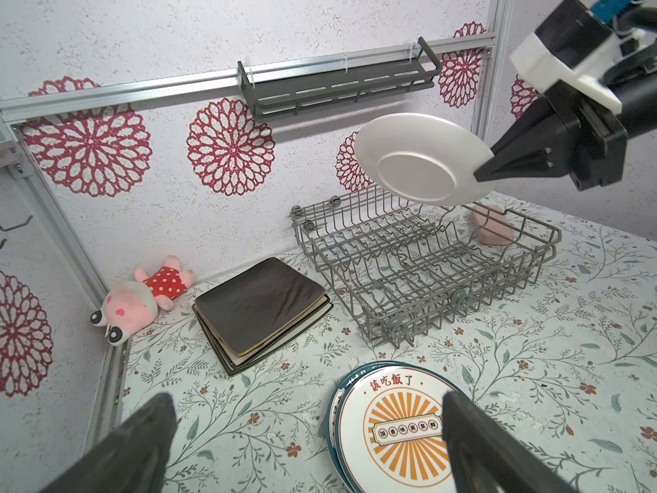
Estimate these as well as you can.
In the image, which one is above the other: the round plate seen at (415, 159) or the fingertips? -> the round plate seen at (415, 159)
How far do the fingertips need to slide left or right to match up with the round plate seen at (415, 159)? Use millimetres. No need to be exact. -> right: 128 mm
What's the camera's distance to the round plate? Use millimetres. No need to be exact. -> approx. 331 mm
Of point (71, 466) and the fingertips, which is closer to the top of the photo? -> the fingertips
